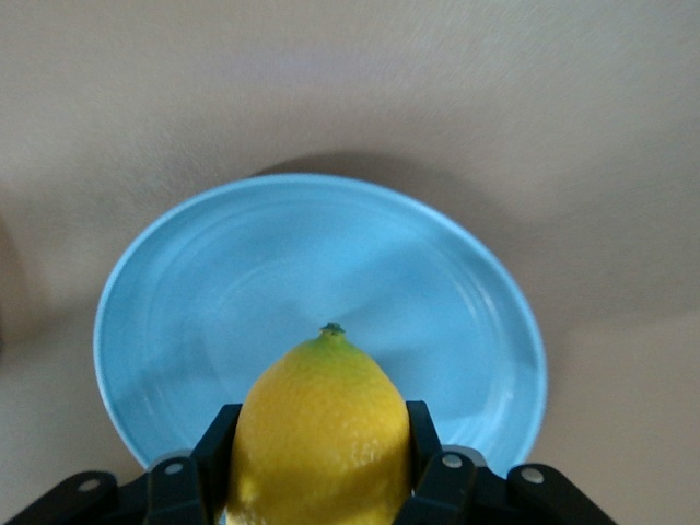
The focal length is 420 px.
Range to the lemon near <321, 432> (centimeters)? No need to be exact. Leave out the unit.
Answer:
12
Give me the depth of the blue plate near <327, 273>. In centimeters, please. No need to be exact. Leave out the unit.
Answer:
19
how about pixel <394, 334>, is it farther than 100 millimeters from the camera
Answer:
Yes.
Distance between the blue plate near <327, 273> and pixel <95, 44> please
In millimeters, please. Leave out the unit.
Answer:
133
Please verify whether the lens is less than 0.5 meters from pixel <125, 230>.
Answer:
Yes.
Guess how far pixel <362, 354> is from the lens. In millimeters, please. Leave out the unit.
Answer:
156
